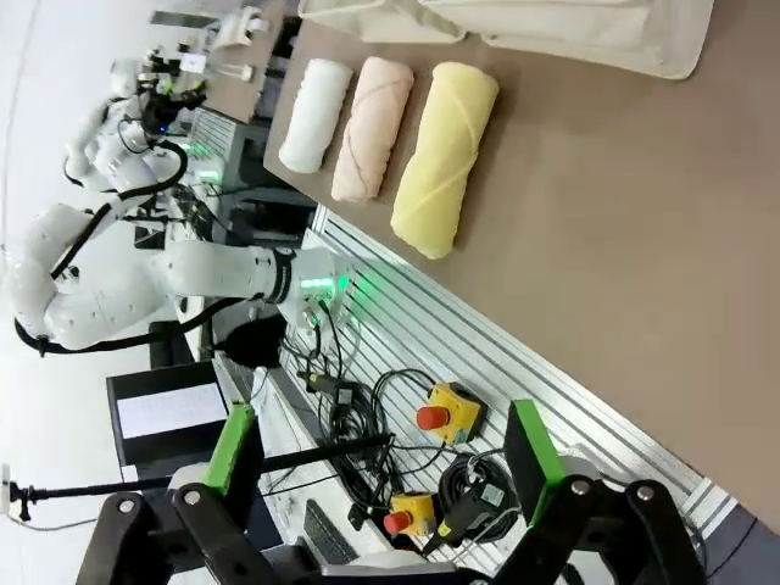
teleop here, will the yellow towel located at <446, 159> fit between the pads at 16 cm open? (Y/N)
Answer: Y.
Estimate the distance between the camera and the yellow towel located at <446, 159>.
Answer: The distance from the camera to the yellow towel located at <446, 159> comes out to 46.4 cm.
